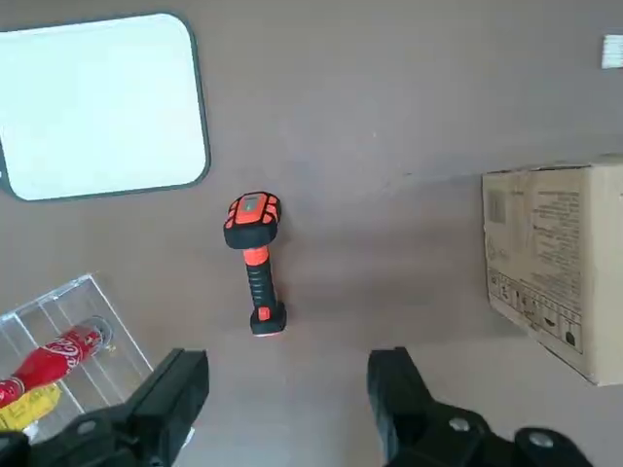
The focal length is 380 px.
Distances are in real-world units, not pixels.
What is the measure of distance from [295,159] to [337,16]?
20.4cm

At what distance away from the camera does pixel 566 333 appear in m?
0.374

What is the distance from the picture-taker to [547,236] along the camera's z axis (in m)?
0.388

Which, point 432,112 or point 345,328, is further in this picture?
point 345,328

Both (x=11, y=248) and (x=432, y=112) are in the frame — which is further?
(x=11, y=248)

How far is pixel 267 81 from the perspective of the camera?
535mm

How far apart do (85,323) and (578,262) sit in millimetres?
648

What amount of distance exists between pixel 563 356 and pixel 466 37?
1.394ft

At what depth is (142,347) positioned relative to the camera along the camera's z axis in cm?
60.1

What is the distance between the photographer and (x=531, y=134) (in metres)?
0.535

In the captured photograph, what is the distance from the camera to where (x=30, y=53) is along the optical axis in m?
0.536

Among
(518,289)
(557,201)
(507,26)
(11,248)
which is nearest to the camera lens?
(557,201)

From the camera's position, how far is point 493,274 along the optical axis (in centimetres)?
53.7

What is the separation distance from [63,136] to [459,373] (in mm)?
704

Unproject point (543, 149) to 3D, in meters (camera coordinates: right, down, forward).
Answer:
(0.330, -0.127, 0.537)

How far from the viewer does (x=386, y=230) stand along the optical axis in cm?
56.1

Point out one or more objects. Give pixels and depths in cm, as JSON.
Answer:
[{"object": "barcode scanner", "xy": [254, 264], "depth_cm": 48.7}]

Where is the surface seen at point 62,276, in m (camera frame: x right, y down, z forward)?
(-0.396, 0.062, 0.587)
